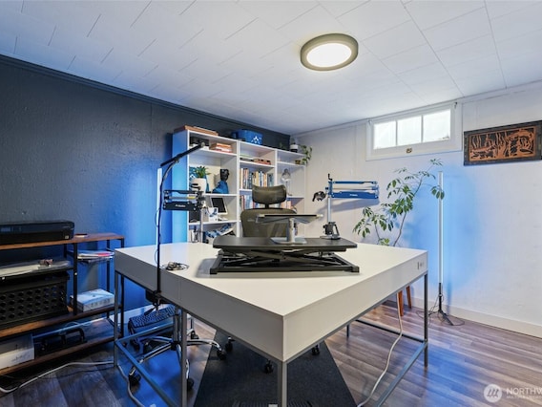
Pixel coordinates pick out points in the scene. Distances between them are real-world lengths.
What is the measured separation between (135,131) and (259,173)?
5.66 ft

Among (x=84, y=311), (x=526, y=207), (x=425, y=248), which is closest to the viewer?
(x=84, y=311)

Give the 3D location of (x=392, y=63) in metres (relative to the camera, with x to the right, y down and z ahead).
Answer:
(1.02, -1.18, 2.30)

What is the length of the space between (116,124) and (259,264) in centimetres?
244

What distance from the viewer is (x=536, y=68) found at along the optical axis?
94.5 inches

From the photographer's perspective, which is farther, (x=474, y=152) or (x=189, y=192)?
(x=474, y=152)

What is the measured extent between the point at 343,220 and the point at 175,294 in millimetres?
3216

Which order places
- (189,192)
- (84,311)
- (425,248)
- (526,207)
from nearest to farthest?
1. (189,192)
2. (84,311)
3. (526,207)
4. (425,248)

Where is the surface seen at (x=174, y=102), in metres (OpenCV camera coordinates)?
(-1.15, -1.20, 3.19)

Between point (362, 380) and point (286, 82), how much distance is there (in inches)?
102

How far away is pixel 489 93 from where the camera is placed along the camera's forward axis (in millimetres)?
2908

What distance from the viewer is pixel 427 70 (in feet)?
7.95

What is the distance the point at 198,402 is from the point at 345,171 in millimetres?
3366

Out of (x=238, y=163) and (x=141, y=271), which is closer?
(x=141, y=271)

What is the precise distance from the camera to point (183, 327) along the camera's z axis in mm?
1309

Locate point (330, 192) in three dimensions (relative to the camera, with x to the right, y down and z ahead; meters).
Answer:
(0.83, -0.15, 3.78)

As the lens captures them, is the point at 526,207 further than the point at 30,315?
Yes

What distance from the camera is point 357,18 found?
1733mm

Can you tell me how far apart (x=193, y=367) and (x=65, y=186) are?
1.97m

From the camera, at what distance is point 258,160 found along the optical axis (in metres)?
3.94

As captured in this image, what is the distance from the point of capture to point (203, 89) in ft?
9.18

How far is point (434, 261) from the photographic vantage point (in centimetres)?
327

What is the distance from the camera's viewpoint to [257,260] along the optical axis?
138 centimetres
